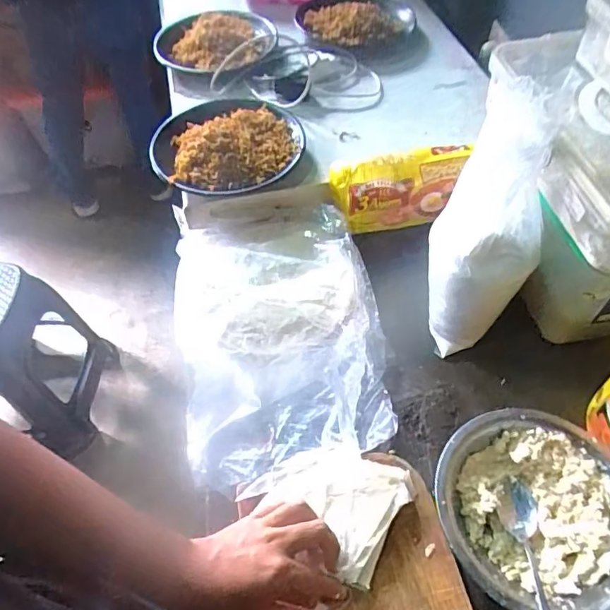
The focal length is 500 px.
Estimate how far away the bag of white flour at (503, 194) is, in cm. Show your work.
Edge pixels: (523, 40), (465, 350)
True size: about 33.3 cm
Size in pixels = sqrt((523 - 465)^2 + (350 - 40)^2) = 315 px
Depth = focal length * true size / size in pixels = 500 * 33.3 / 315 = 52.9 cm
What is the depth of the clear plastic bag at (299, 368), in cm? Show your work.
Edge pixels: (188, 230), (234, 493)
True size: about 32.6 cm
Size in pixels = sqrt((234 - 188)^2 + (493 - 230)^2) = 267 px
Depth = focal length * true size / size in pixels = 500 * 32.6 / 267 = 61.0 cm
